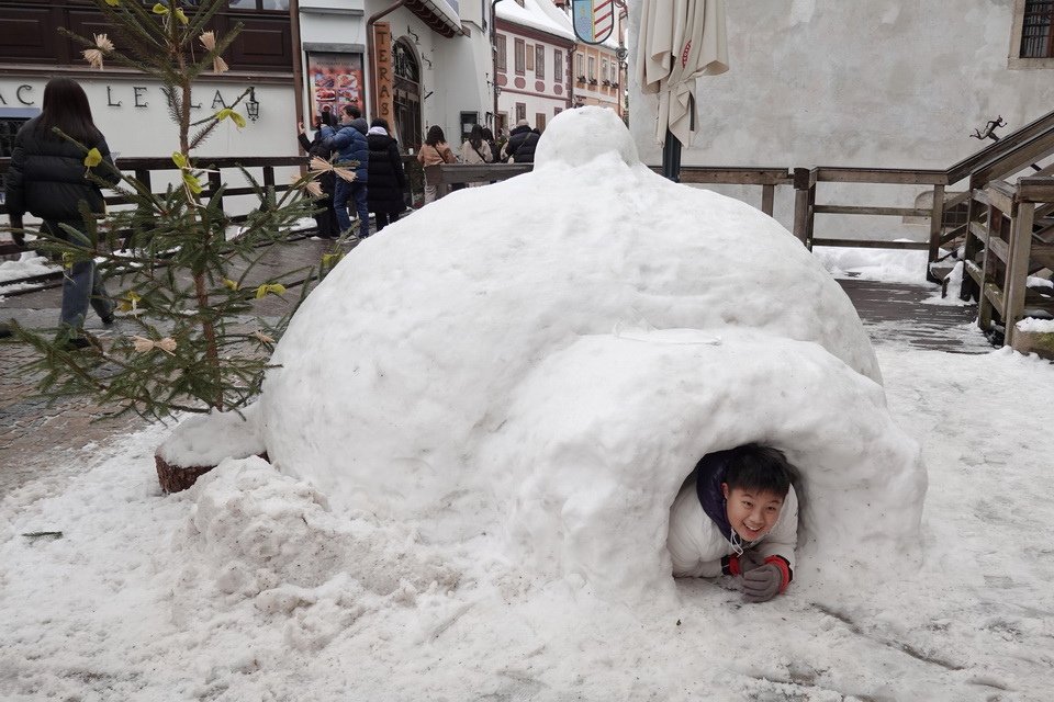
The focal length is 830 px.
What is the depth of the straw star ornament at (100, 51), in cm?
332.2
